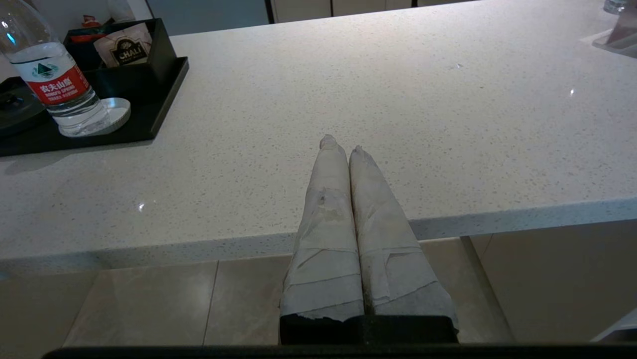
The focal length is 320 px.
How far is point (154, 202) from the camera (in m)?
0.349
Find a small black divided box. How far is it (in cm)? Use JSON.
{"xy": [145, 83], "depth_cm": 49.5}
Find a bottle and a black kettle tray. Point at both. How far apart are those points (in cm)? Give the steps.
Bottle: pixel (32, 48), depth ≈ 37.3 cm
Black kettle tray: pixel (41, 138), depth ≈ 44.1 cm
Difference across the image ≈ 10.9 cm
Depth difference = 44.1 - 37.3 = 6.8 cm
Distance = √(difference across the image² + depth difference²) = √(10.9² + 6.8²) = 12.8 cm
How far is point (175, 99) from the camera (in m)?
0.499
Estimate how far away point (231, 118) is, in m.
0.448
